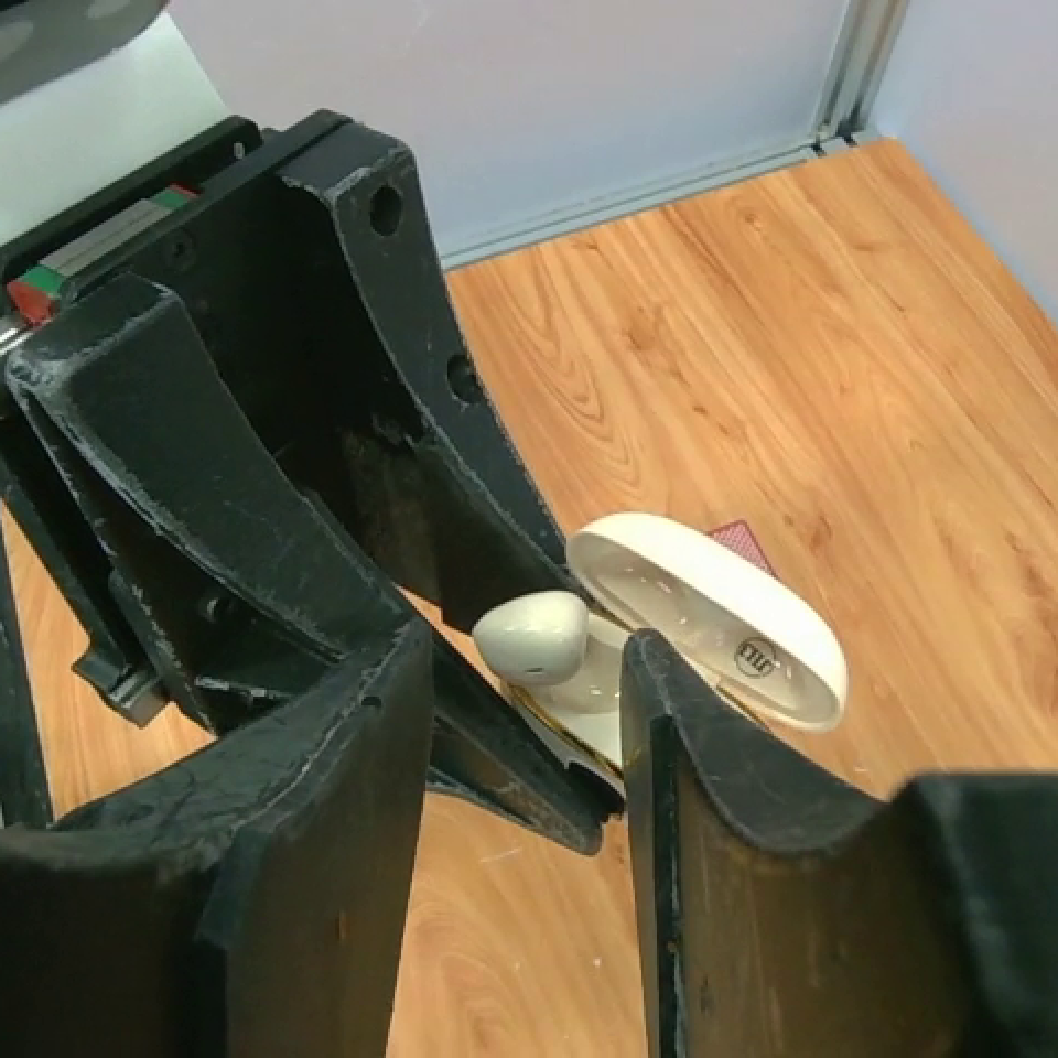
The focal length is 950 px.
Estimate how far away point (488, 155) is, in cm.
69.3
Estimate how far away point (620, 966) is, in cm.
47.0
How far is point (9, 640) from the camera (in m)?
0.553
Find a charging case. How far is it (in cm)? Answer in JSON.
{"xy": [671, 585], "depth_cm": 15.2}
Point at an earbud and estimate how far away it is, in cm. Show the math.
Position in the image: (527, 633)
Endpoints: (474, 639), (585, 639)
Size in pixels = 585 - 474 = 111 px
Real size: about 1.8 cm
Depth = focal length * real size / size in pixels = 950 * 1.8 / 111 = 15.4 cm
